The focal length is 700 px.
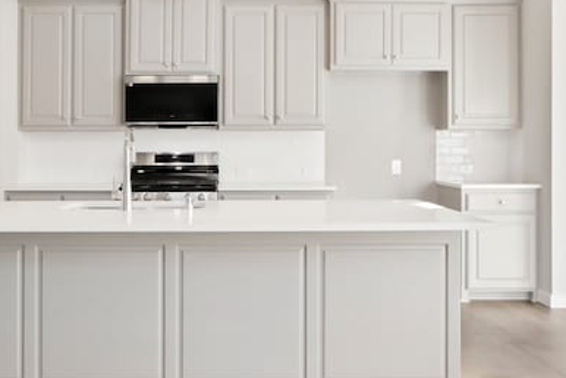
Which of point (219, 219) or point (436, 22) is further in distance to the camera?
point (436, 22)

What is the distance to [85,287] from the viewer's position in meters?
3.04

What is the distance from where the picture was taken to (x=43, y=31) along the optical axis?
17.8 feet

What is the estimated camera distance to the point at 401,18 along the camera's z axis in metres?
5.60

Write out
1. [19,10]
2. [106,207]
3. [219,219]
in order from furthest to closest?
[19,10] > [106,207] > [219,219]

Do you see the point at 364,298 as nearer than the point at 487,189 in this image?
Yes

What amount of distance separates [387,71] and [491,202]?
4.33 ft

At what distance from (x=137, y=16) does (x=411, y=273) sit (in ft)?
10.8

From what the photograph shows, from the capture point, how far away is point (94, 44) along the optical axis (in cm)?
547

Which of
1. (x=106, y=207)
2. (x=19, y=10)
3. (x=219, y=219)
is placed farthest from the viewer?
(x=19, y=10)

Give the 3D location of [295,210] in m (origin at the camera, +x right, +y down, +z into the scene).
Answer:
(0.06, 0.10, 3.37)

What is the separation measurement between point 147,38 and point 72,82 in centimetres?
71

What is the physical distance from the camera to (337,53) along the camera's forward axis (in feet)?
18.3

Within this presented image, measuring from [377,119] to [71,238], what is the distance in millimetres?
3579

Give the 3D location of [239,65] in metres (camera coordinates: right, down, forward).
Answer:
(-0.35, -0.99, 5.56)

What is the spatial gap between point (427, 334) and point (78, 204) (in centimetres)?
188

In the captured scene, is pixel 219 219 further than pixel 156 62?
No

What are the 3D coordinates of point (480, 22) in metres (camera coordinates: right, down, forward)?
(1.58, -1.34, 5.68)

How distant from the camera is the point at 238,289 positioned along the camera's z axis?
3.10 metres

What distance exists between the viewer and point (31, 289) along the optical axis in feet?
9.91

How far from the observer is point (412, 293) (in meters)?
3.15

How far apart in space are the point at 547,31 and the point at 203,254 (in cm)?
358

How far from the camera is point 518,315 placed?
513cm
